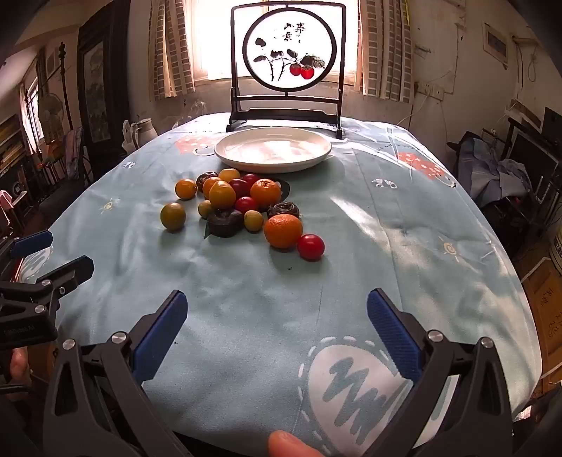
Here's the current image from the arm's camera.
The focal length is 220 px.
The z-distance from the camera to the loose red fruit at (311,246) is 23.3 cm.
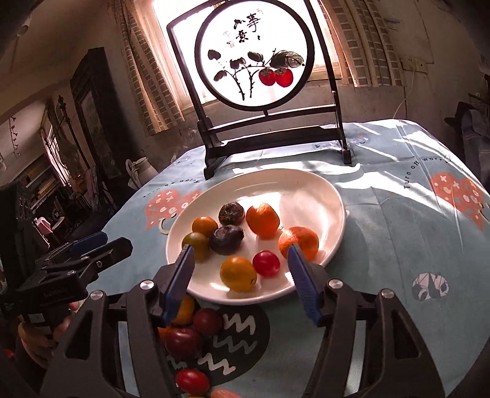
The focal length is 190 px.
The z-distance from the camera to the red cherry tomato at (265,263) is 18.9 cm.
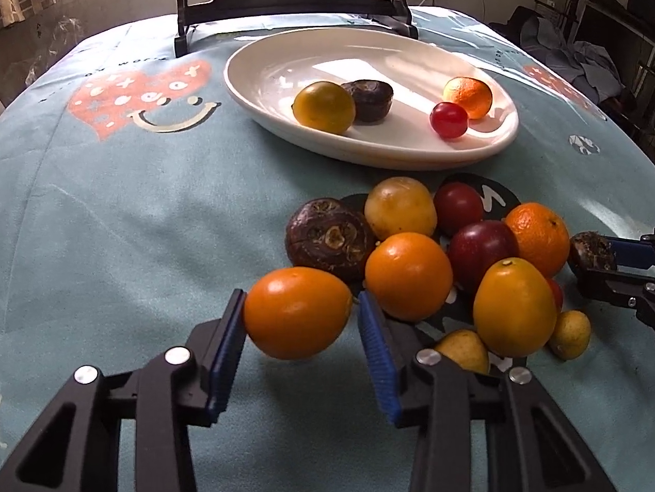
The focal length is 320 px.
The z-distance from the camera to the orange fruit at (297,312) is 10.4 cm.
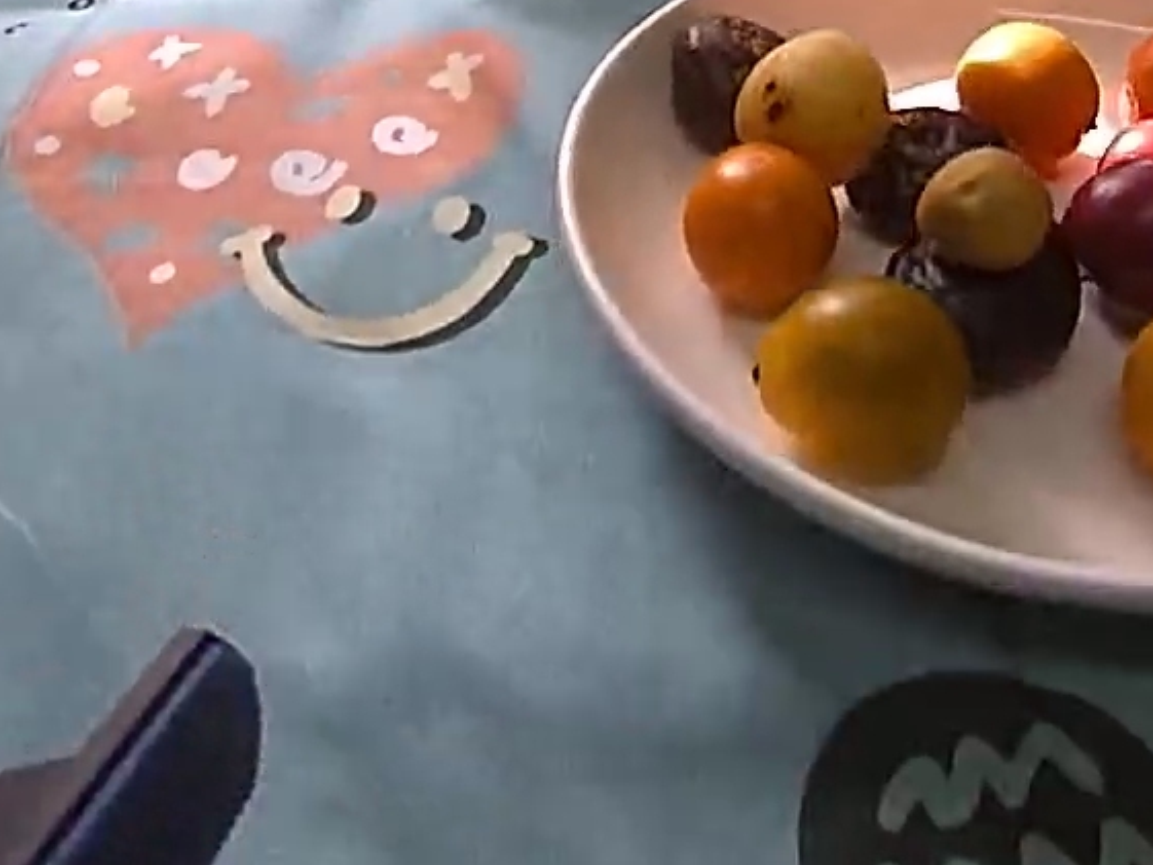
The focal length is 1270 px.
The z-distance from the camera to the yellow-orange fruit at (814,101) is 29.6 cm.
